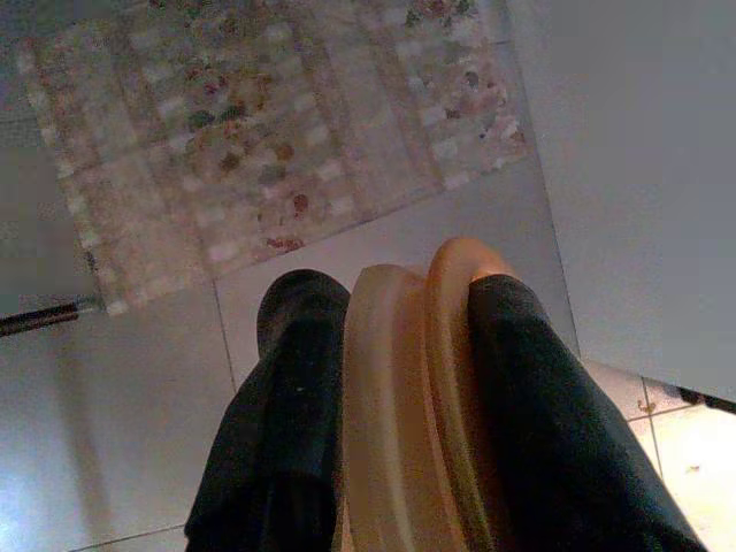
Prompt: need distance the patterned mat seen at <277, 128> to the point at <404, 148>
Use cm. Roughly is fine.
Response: 18 cm

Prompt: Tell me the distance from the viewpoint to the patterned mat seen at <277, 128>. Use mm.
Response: 657 mm

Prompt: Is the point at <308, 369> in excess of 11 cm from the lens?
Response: no

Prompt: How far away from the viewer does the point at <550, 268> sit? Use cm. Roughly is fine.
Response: 67 cm

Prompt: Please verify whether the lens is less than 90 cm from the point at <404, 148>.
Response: yes

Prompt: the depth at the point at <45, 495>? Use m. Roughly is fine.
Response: 0.63 m

